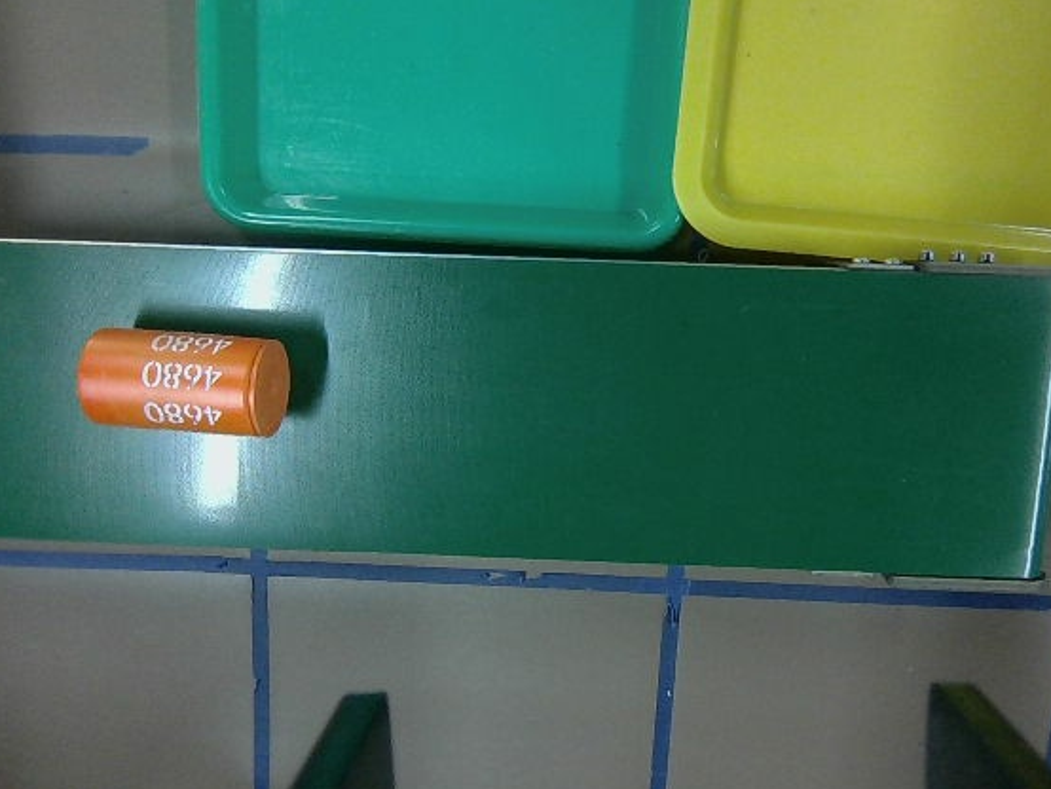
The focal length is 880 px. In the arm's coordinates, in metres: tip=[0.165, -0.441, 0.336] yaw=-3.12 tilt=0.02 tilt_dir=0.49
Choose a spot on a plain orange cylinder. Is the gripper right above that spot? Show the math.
Plain orange cylinder: at (143, 380)
Spot straight below the gripper: (624, 442)
Gap right in the image ~ -0.218 m
Gap up in the image ~ 0.039 m
Image right, in the arm's axes = (cos(yaw), sin(yaw)) = (cos(-3.12), sin(-3.12)) = (-1.000, -0.022)
Image up, in the arm's axes = (-sin(yaw), cos(yaw)) = (0.022, -1.000)
Move = gap right * image right + gap up * image up = -0.218 * (-1.000, -0.022) + 0.039 * (0.022, -1.000) = (0.219, -0.034) m
Target = tip + move = (0.165, -0.441) + (0.219, -0.034) = (0.384, -0.475) m
Distance to move = sqrt(0.219**2 + (-0.034)**2) = 0.222 m
Lined up (within 0.02 m)? 0.222 >= 0.02, so no
